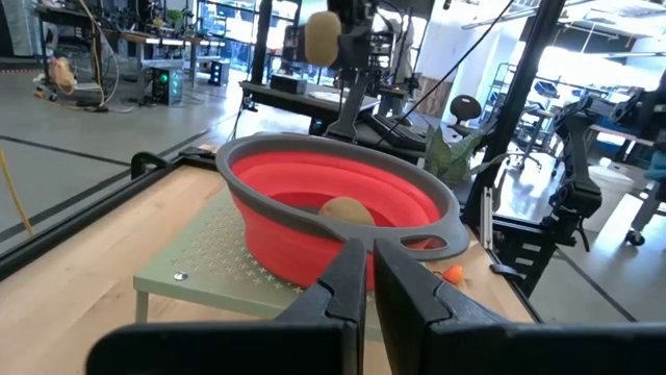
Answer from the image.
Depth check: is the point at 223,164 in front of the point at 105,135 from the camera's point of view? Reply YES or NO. YES
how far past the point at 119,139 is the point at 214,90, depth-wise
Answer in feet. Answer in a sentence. From the viewpoint, the point at 214,90 is farther than the point at 119,139 by approximately 7.8 feet.
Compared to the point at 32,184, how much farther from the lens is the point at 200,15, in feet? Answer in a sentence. The point at 200,15 is farther from the camera than the point at 32,184 by 8.9 feet.
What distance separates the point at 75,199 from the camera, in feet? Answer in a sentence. From the lens, the point at 75,199 is about 7.0 feet away.
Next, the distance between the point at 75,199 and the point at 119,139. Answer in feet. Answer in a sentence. Between the point at 75,199 and the point at 119,139, the distance is 4.3 feet.
